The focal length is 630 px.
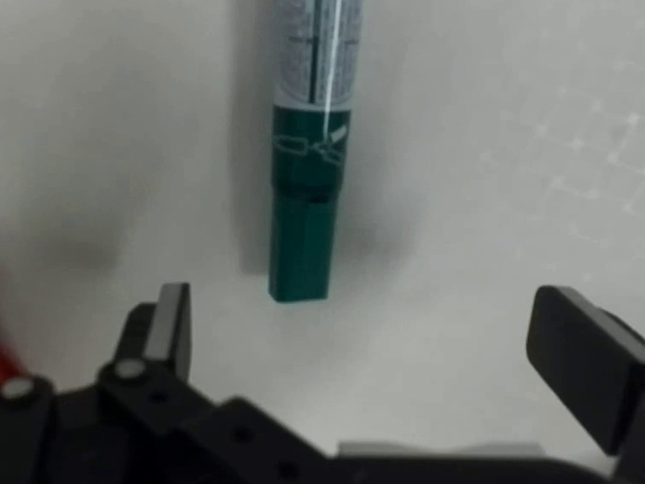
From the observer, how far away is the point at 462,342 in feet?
0.662

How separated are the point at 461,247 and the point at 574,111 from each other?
4.9 centimetres

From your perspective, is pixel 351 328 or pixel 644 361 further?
pixel 351 328

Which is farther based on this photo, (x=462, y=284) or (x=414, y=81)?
(x=462, y=284)

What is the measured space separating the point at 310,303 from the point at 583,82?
3.85 inches

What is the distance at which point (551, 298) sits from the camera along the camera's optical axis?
16.2 cm

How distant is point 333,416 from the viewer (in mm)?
202

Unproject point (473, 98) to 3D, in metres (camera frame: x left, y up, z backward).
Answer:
(-0.041, 0.040, -0.180)

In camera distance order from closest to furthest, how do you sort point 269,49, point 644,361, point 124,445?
point 124,445 < point 644,361 < point 269,49

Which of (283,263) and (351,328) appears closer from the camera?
(283,263)

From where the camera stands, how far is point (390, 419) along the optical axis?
20.6 centimetres

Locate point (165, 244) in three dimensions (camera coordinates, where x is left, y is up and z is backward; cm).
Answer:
(4.6, -0.1, -17.8)

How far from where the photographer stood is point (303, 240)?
165 millimetres

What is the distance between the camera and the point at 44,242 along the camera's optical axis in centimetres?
17.2

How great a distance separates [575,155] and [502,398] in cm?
7.8

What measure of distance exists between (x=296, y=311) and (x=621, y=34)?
118 mm

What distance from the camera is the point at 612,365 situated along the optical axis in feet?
0.454

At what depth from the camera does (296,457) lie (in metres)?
0.087

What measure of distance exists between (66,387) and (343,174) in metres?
0.107

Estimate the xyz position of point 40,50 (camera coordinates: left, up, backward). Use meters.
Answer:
(0.074, 0.051, -0.157)

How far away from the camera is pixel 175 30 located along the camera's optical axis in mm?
161

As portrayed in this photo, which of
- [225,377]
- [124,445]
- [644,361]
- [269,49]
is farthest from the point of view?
[225,377]

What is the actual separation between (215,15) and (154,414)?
0.107 m
